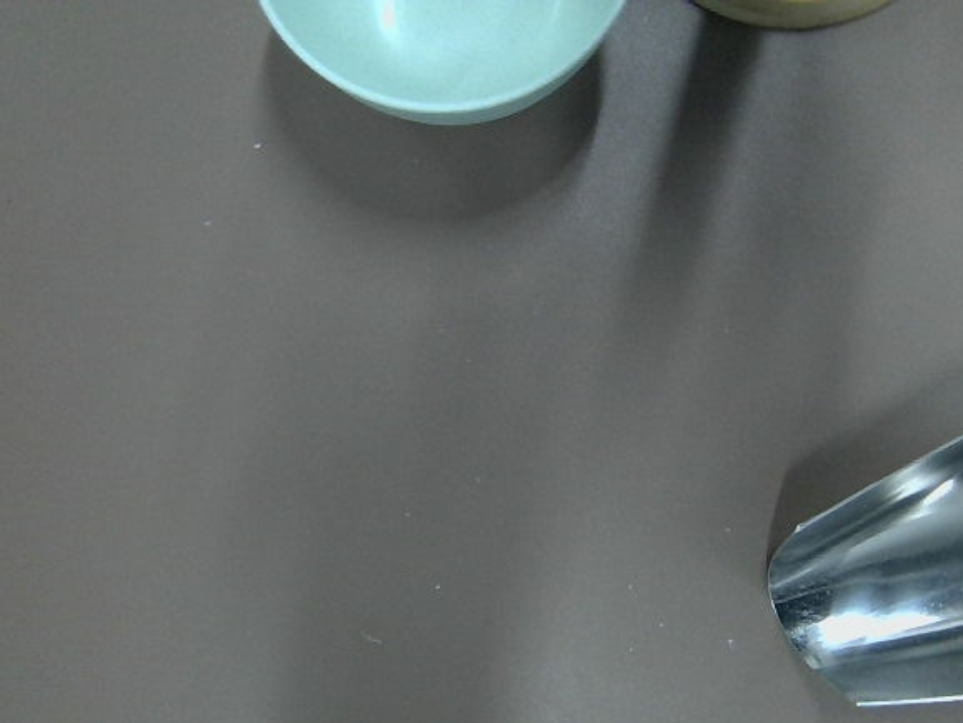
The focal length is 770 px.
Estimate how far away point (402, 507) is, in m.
0.30
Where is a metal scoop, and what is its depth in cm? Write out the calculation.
Pixel: (920, 592)
Edge pixels: (915, 461), (928, 701)
Span in pixels = √((928 - 915)² + (701 - 461)²) = 240 px
Physical span ≈ 8.7 cm
Distance from the camera = focal length × physical span / span in pixels = 770 × 8.7 / 240 = 27.9 cm
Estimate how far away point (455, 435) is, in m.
0.30
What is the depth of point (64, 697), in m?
0.30
